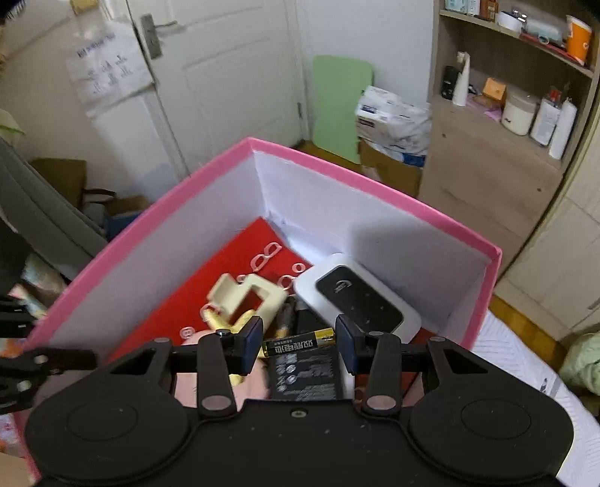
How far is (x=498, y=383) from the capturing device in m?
0.06

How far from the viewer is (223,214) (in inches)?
9.24

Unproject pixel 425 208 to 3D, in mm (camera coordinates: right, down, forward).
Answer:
(78, -32, 157)

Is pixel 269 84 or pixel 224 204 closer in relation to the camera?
pixel 224 204

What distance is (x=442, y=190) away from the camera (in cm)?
89.2

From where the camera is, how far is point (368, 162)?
125.0 centimetres

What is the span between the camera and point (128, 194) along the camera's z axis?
3.359 ft

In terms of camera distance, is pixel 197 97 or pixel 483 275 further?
pixel 197 97

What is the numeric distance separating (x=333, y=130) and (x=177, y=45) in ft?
3.11

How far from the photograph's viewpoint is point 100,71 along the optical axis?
25.07 inches

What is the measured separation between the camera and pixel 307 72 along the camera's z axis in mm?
1296

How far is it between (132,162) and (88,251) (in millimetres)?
445

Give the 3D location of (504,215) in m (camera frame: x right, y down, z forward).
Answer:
(0.686, -0.149, 0.733)

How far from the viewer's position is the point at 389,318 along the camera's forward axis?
0.655 ft

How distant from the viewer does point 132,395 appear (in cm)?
5.3

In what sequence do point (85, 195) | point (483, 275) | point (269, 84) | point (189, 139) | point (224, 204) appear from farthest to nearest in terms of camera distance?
point (269, 84) > point (189, 139) > point (85, 195) > point (224, 204) > point (483, 275)

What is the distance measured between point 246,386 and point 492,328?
22.0cm

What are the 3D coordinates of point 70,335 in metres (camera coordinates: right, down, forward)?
(-0.169, 0.056, 0.150)

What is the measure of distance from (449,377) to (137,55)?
1.20 meters

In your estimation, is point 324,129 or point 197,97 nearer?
point 197,97

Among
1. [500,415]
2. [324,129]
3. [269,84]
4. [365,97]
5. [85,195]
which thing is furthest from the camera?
[324,129]

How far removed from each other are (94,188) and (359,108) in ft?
3.64

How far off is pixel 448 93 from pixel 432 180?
0.32 meters
